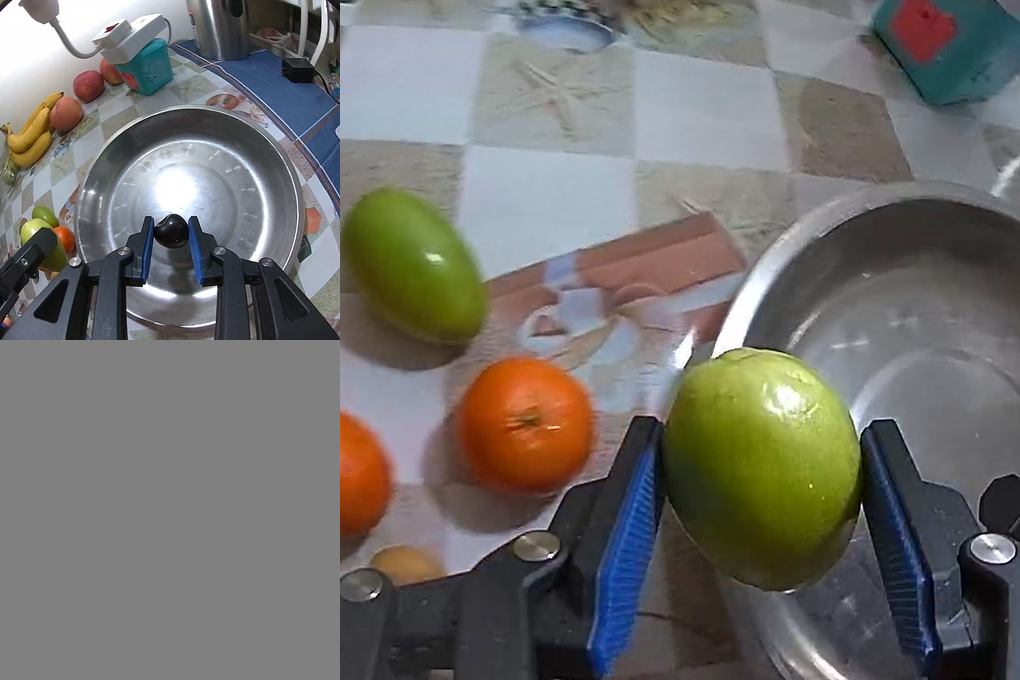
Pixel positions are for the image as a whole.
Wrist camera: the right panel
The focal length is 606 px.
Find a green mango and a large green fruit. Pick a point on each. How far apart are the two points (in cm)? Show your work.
Green mango: pixel (412, 264), depth ≈ 15.2 cm
Large green fruit: pixel (762, 466), depth ≈ 9.9 cm
Difference across the image ≈ 10.4 cm
Depth difference = 15.2 − 9.9 = 5.3 cm
Distance = √(difference across the image² + depth difference²) = √(10.4² + 5.3²) = 11.7 cm
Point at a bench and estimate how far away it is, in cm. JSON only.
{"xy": [589, 94], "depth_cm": 23.4}
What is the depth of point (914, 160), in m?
0.289
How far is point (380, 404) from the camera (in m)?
0.157
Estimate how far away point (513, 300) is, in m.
0.189
